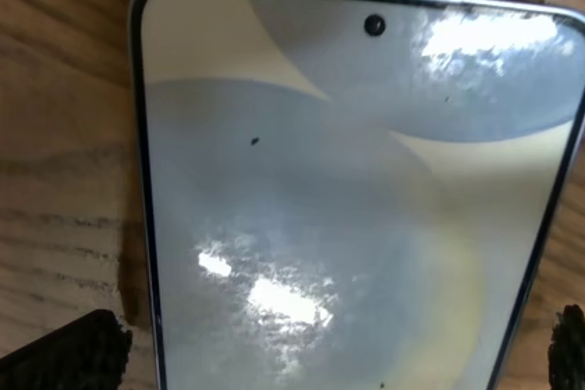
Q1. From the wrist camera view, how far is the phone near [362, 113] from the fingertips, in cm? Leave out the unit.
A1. 5

